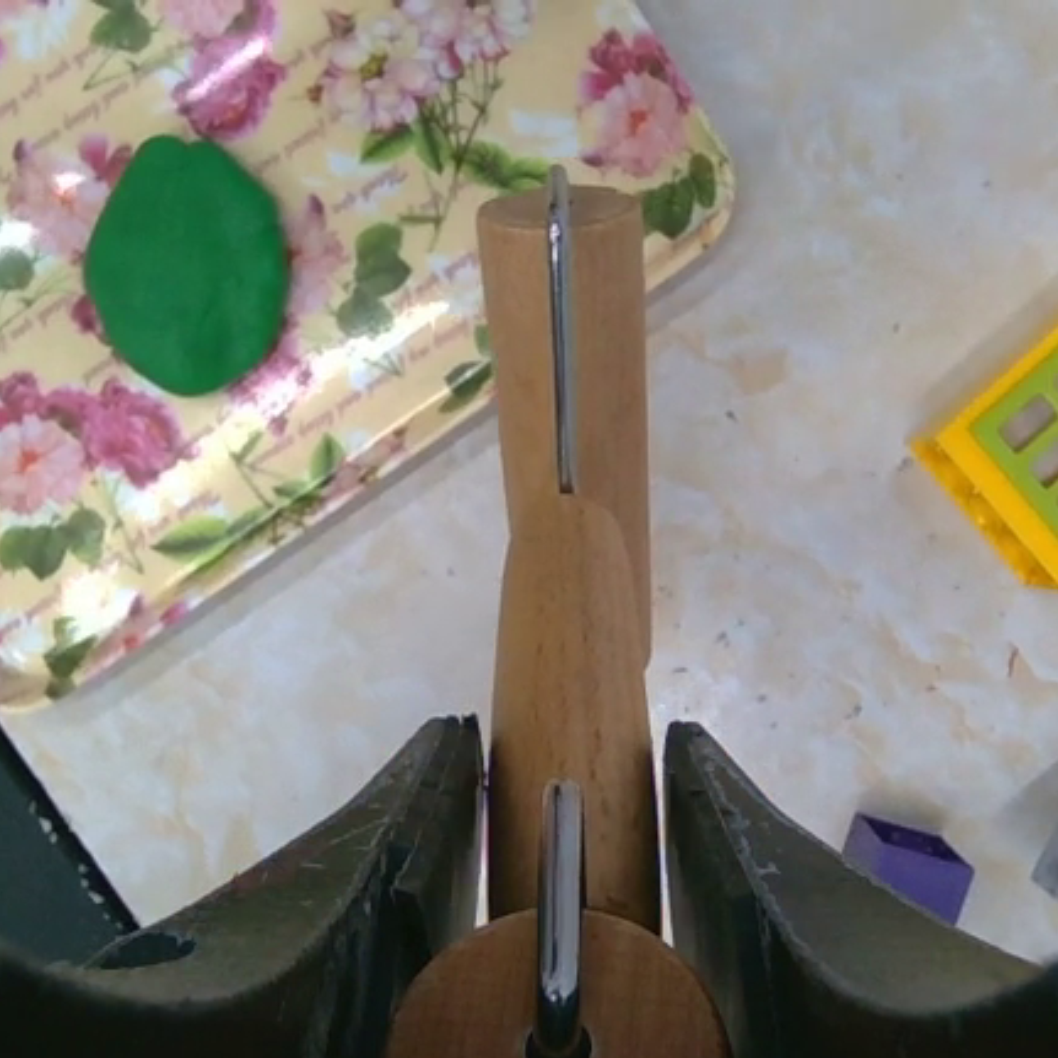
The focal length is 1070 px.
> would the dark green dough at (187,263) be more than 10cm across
no
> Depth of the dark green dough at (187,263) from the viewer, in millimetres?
around 325mm
